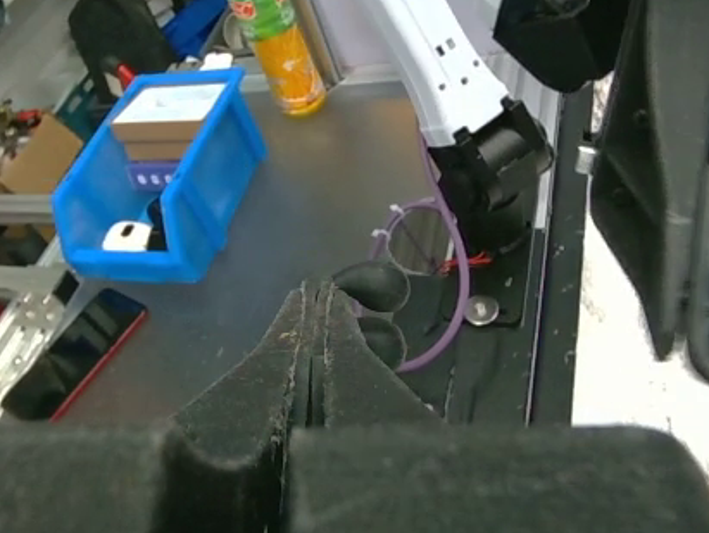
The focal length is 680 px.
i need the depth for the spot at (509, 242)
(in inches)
about 24.0 in
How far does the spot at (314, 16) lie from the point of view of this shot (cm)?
about 80.5 cm
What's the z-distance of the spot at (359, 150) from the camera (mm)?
about 776 mm
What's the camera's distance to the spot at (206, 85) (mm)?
about 756 mm
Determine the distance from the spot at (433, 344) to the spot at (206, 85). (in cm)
about 39.8 cm
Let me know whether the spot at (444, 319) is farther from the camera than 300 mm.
yes
